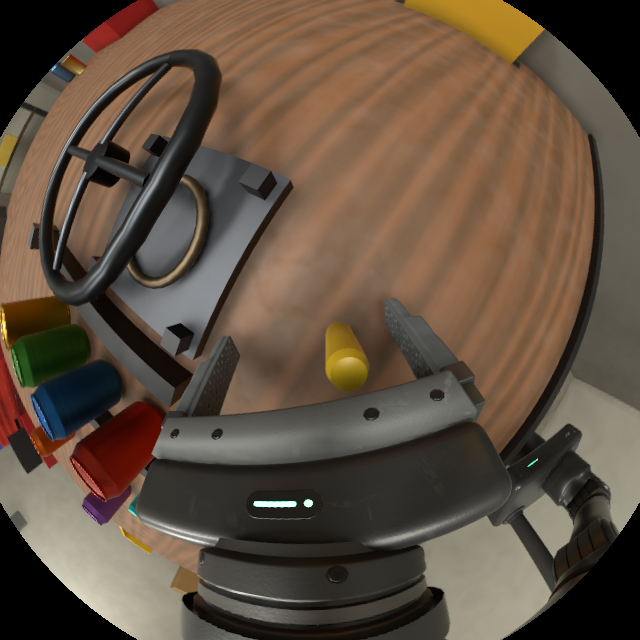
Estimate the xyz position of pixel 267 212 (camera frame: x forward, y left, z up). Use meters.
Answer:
(0.140, 0.037, 0.075)

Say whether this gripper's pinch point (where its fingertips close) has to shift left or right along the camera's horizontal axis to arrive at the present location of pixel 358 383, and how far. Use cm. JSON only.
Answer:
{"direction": "right", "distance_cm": 2.6}

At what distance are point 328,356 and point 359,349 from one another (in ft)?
0.048

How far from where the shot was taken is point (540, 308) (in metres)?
0.158

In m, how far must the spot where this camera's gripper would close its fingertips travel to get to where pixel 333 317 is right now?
0.024

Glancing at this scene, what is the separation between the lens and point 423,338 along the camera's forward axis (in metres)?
0.100

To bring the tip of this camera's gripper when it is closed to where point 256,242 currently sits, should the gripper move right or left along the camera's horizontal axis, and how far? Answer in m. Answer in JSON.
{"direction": "left", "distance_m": 0.039}

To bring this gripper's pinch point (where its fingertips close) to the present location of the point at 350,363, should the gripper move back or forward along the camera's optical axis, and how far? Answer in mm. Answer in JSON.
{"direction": "back", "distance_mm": 63}

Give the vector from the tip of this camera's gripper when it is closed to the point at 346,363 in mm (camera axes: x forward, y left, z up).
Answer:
(-63, -20, -11)

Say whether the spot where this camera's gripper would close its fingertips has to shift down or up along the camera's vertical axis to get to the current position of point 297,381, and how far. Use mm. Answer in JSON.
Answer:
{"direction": "down", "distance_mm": 43}

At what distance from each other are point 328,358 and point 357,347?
0.048 ft

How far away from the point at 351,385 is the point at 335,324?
0.070 metres

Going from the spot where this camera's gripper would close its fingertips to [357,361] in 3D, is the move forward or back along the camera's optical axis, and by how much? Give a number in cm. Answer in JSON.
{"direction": "back", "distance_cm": 6.3}

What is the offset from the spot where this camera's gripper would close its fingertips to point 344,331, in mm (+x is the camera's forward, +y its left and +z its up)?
(-22, -24, 0)

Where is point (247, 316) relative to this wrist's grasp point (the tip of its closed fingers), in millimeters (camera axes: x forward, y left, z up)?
(14, 48, 10)

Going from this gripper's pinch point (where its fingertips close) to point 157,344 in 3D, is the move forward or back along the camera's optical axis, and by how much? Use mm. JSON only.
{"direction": "forward", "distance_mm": 21}

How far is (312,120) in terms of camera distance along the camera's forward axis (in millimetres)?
139

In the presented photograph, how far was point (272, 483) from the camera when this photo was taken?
0.044 m

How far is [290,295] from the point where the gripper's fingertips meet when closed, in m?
0.030

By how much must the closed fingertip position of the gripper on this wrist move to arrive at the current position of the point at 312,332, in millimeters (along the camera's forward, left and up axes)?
(14, -4, -3)
